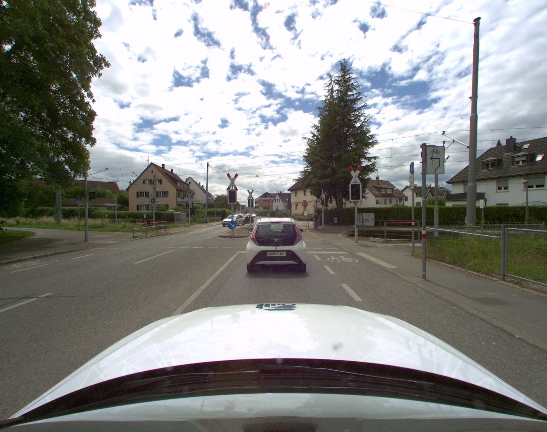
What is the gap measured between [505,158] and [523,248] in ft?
115

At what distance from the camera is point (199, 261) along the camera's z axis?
26.2ft

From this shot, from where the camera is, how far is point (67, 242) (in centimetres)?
1328

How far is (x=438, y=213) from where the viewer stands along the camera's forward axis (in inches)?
917

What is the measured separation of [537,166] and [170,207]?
195 feet

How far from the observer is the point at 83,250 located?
11.4 metres

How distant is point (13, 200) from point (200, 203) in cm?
5533

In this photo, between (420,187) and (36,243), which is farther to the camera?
(420,187)

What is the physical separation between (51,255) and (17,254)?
4.01 ft

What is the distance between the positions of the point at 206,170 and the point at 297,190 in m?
22.5

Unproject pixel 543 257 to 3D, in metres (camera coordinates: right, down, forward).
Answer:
(6.56, 1.00, 5.94)

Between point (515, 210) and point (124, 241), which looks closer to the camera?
point (124, 241)

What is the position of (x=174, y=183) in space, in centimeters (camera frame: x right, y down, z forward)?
(-2323, -762, 5683)

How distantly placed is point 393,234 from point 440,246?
49.1 feet

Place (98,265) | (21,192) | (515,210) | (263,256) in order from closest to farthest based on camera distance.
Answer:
(263,256), (98,265), (21,192), (515,210)

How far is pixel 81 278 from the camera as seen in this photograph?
20.2ft

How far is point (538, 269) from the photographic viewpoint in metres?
5.79

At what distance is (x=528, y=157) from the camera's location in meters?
29.3

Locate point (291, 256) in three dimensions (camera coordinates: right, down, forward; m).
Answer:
(0.44, 1.01, 6.13)

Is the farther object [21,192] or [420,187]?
[420,187]

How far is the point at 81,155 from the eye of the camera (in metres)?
14.5

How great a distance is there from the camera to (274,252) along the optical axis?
6246 mm

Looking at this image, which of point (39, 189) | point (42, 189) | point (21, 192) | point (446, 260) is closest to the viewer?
point (446, 260)
